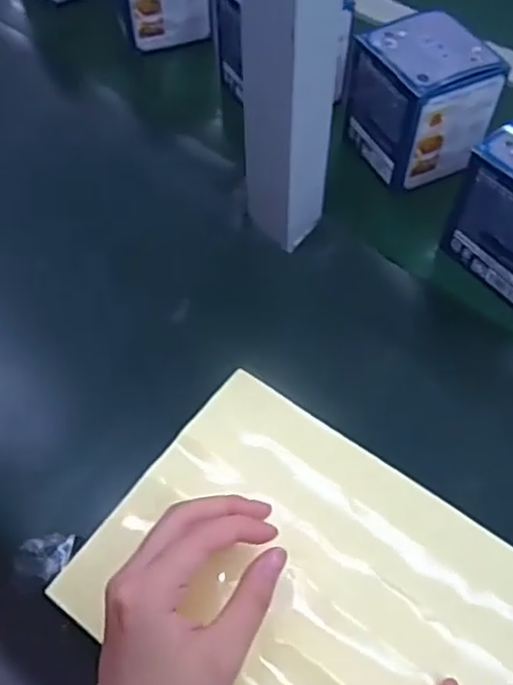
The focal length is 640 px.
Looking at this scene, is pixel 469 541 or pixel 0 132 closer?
pixel 469 541

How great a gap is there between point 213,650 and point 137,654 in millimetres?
32

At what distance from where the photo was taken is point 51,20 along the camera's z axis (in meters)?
0.66

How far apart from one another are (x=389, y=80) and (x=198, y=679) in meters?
0.39

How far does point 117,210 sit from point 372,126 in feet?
1.12

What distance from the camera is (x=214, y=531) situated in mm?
297

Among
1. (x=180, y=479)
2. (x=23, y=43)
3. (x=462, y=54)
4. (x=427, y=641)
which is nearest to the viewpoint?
(x=427, y=641)

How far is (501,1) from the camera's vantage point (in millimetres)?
823

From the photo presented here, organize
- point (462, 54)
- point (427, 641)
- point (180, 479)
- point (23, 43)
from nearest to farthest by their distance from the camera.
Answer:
point (427, 641) → point (180, 479) → point (462, 54) → point (23, 43)

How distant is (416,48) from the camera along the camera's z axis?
0.44m

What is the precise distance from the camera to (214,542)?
0.29 meters

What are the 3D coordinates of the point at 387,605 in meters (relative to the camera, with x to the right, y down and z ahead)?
(0.069, 0.137, 0.338)

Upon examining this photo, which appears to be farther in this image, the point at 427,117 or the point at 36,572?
the point at 427,117

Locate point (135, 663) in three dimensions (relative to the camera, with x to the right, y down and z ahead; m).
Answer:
(-0.049, 0.130, 0.266)

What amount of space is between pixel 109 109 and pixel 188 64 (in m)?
0.11

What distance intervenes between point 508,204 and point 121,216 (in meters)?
0.46

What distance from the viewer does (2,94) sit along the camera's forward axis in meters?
0.69

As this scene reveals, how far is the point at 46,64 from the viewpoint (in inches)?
26.52

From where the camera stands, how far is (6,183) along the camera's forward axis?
722mm

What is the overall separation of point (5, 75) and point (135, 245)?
0.726 ft

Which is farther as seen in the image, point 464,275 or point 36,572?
point 464,275

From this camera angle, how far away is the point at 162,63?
2.114 ft

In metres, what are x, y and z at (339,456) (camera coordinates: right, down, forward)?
(0.049, 0.068, 0.383)
